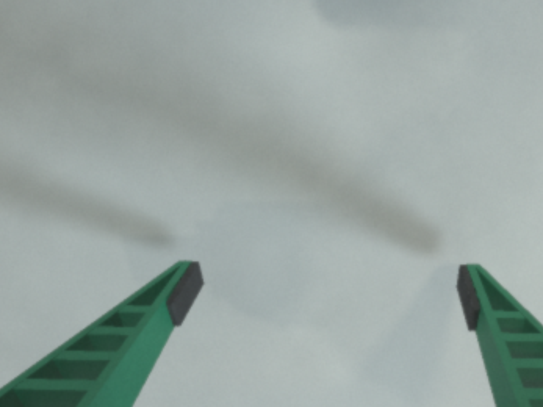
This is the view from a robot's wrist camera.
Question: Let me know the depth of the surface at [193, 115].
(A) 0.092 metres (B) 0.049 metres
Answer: A

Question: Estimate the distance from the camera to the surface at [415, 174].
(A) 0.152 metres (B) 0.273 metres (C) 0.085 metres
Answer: C

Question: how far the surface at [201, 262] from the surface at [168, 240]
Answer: 0.010 metres

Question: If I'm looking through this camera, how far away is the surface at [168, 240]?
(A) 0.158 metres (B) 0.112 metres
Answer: B

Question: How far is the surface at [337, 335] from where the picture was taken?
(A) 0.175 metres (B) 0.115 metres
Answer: B

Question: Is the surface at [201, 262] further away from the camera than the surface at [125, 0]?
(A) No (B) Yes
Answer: B

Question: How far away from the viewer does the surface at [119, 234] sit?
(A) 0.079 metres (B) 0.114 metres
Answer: B

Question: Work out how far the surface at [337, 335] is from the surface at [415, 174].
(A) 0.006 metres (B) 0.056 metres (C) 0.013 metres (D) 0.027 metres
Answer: B

